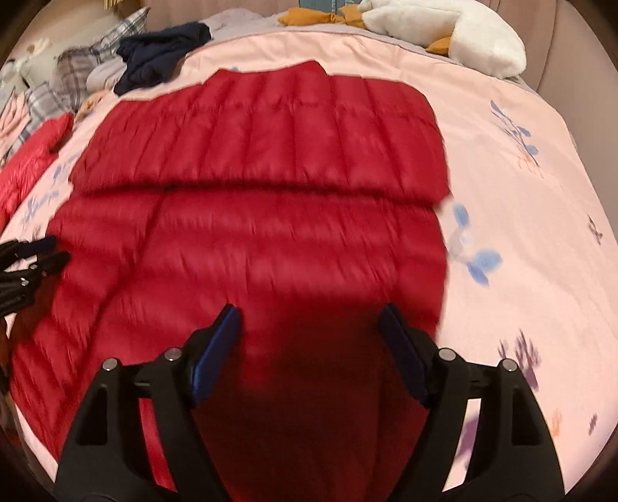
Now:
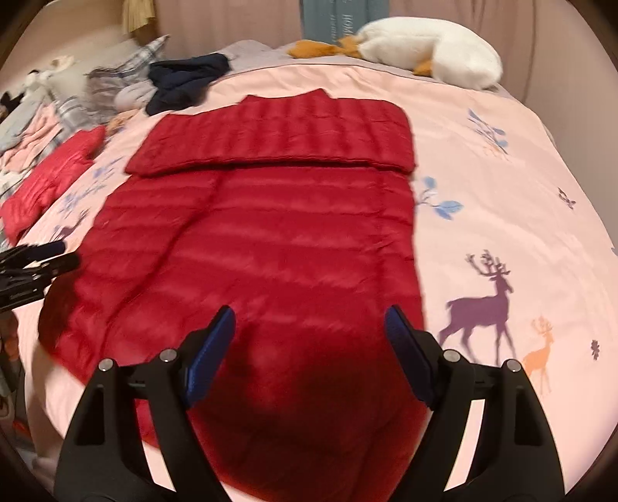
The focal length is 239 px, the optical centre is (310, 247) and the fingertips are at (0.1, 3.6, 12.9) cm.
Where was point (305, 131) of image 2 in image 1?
[282, 133]
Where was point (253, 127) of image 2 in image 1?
[206, 124]
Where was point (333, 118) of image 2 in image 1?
[326, 106]
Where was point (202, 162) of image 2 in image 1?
[134, 186]
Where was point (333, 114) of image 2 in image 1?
[328, 100]
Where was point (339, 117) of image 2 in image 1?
[336, 105]
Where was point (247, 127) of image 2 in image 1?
[196, 125]
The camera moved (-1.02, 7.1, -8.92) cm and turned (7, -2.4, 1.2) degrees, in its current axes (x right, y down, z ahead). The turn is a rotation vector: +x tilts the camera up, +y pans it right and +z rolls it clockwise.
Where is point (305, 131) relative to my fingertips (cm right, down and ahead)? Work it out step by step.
In image 1: (282, 133)
Lens distortion: too large to triangulate
Depth ≈ 25.5 cm
Right of the camera ≈ -0.5 cm
Down from the camera ≈ -13.4 cm
Offset = (right, down, depth) − fingertips = (-0.5, -13.4, 25.5) − (0.1, 3.6, 12.9) = (-0.6, -17.0, 12.6) cm
Between the fingers? no
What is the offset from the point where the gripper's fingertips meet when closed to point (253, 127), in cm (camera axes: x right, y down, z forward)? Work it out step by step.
In image 1: (206, 124)
Lens distortion: large, but it has little effect on this depth
Without the rotation = (206, 124) rotated by (-7, 2.4, -1.2) degrees = (221, 162)
Disparity in y = 162 − 127 = 35 px
Pixels from centre = 162 − 247 = -85 px
Depth = (focal length × move down − pixels from centre × move ahead) / disparity = (239 × 7.1 − (-85) × (-8.92)) / 35 = (1696.9 − 758.2) / 35 = 938.7 / 35 = 26.8 cm
Right of the camera ≈ -7.1 cm
Down from the camera ≈ -15.1 cm
Offset = (right, down, depth) − fingertips = (-7.1, -15.1, 26.8) − (0.1, 3.6, 12.9) = (-7.2, -18.7, 13.9) cm
Between the fingers? no
